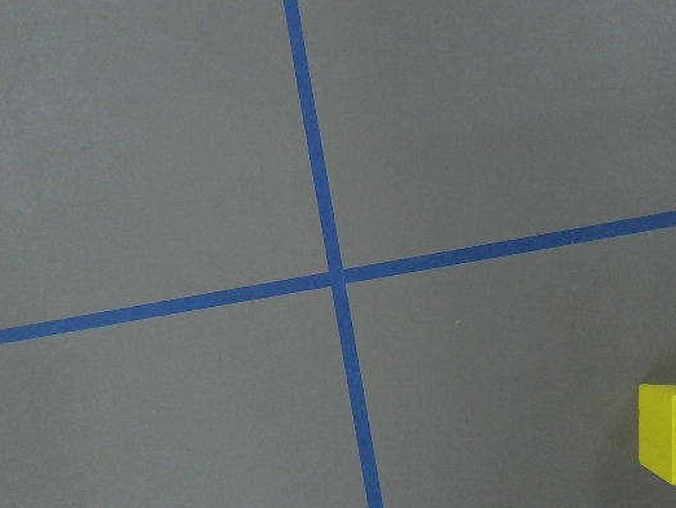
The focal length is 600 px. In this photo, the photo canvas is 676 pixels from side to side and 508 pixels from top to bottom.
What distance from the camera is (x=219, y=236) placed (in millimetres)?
424

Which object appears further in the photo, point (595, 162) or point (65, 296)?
point (65, 296)

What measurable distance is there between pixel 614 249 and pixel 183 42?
33.4 cm

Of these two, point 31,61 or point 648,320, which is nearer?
point 648,320

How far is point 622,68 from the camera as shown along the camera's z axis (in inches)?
15.97

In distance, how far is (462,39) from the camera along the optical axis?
1.367 ft

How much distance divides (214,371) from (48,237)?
15.6 centimetres

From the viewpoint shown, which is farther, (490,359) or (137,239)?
(137,239)

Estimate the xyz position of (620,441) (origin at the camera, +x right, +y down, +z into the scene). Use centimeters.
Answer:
(18.4, 12.2, 39.1)

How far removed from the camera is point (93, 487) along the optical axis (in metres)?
0.421

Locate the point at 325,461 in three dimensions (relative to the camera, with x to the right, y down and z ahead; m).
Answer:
(-0.008, 0.141, 0.408)

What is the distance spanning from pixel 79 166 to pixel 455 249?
276mm

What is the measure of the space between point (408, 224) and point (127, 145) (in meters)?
0.210

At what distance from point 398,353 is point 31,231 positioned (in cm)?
27.8

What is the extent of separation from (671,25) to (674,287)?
17.7cm

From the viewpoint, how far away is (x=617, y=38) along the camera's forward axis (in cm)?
40.7

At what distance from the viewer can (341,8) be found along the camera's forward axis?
42.6cm

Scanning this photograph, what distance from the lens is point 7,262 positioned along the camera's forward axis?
0.437 m

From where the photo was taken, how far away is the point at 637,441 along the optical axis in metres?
0.390

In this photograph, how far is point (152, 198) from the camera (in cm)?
43.0

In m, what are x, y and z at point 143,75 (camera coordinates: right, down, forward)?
(-0.142, -0.130, 0.436)
